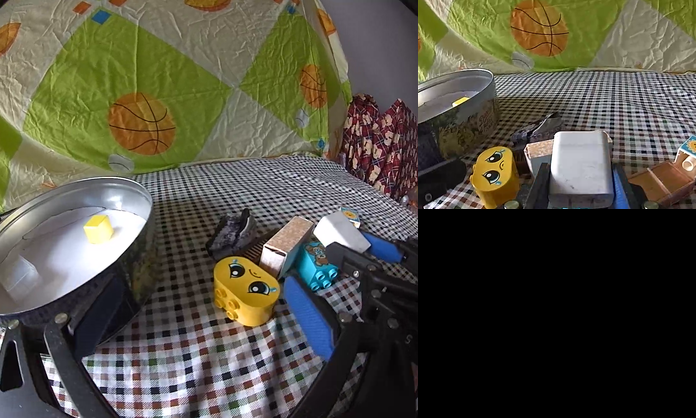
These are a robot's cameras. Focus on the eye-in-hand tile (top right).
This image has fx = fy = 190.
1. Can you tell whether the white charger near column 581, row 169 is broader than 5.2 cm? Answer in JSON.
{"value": false}
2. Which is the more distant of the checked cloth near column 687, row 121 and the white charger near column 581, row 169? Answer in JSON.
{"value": "checked cloth"}
